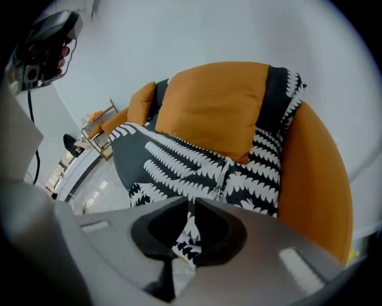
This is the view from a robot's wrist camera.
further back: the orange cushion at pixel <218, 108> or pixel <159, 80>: pixel <159, 80>
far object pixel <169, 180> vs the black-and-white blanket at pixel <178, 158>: the black-and-white blanket at pixel <178, 158>
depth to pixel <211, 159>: 30.0 cm
